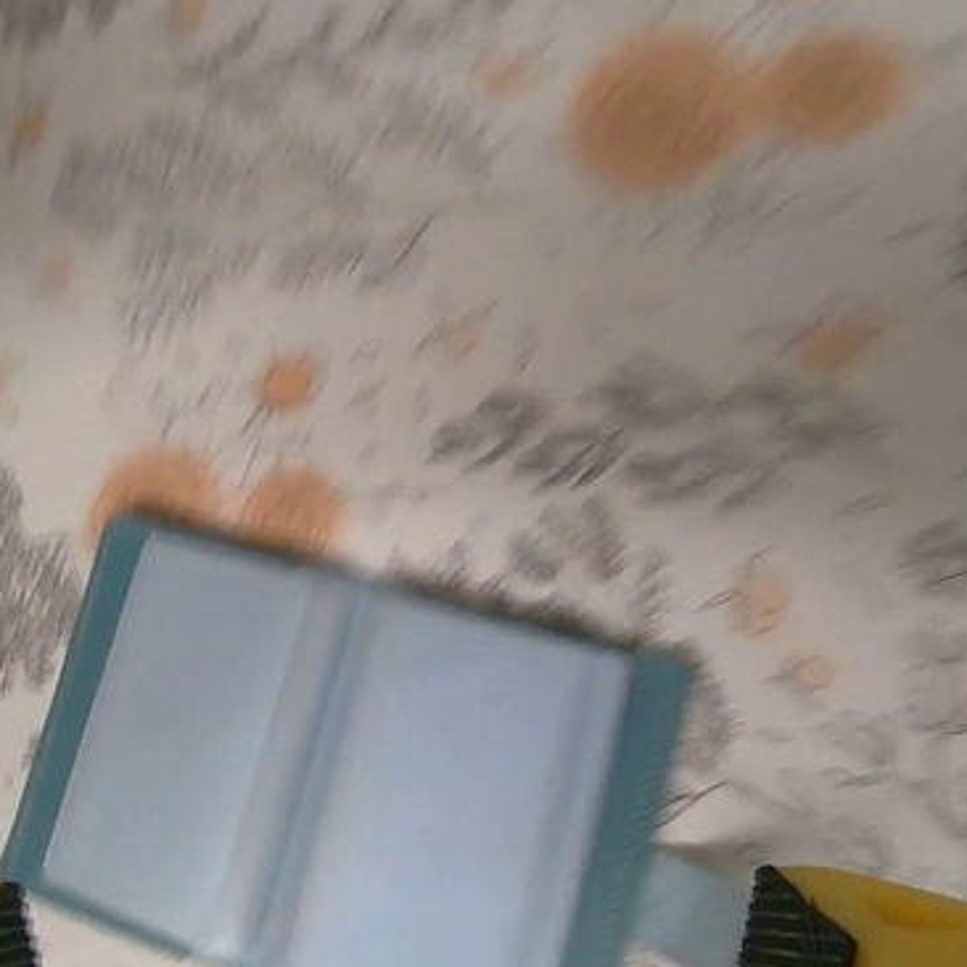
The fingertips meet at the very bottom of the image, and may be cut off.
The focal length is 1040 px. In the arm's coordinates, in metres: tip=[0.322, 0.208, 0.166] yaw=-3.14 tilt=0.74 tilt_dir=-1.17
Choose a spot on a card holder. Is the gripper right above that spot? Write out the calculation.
Card holder: pixel (360, 793)
Spot straight below the gripper: (609, 830)
Offset right in the picture ≈ -0.058 m
Offset up in the picture ≈ 0.009 m
Picture right, in the arm's axes = (cos(yaw), sin(yaw)) = (cos(-3.14), sin(-3.14)) = (-1.000, -0.002)
Picture up, in the arm's axes = (-sin(yaw), cos(yaw)) = (0.002, -1.000)
Move = offset right × picture right + offset up × picture up = -0.058 × (-1.000, -0.002) + 0.009 × (0.002, -1.000) = (0.058, -0.009) m
Goal = tip + move = (0.322, 0.208) + (0.058, -0.009) = (0.380, 0.199) m
Length of the move = √(0.058² + (-0.009)²) = 0.059 m
Lined up (within 0.02 m)? 0.059 ≥ 0.02, so no
